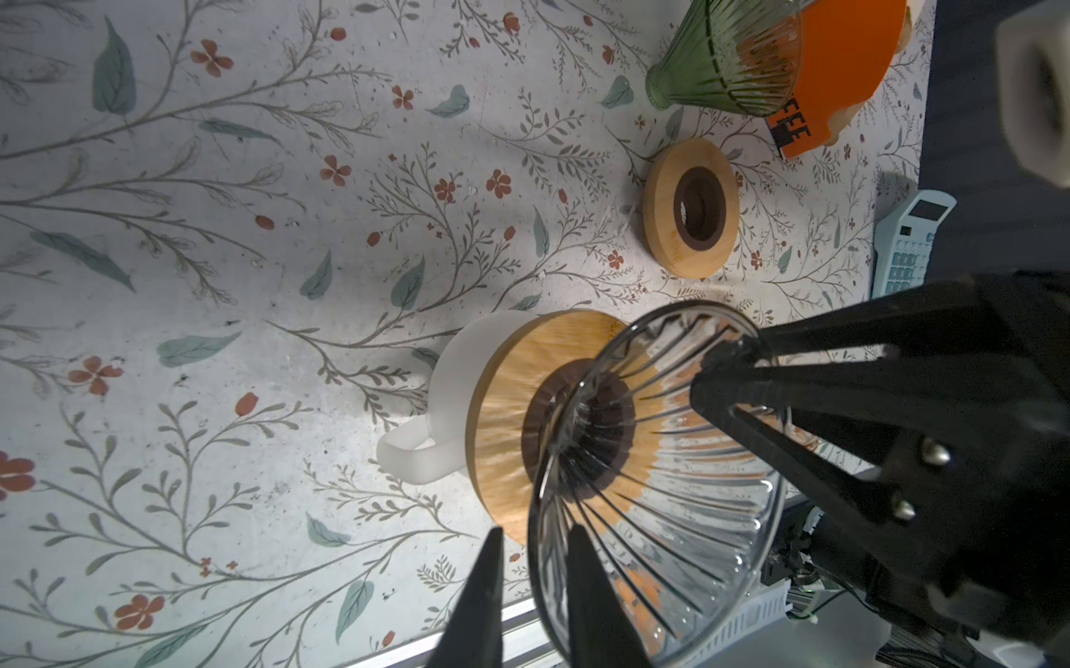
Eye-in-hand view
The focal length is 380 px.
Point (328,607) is 0.0 centimetres above the table.
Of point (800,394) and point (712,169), point (712,169) is lower.
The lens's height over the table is 23.0 centimetres.
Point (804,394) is 16.9 centimetres above the table.
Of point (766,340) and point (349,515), point (766,340) is higher.
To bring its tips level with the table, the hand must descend 15.1 centimetres.
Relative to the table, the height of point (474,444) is 9.8 centimetres.
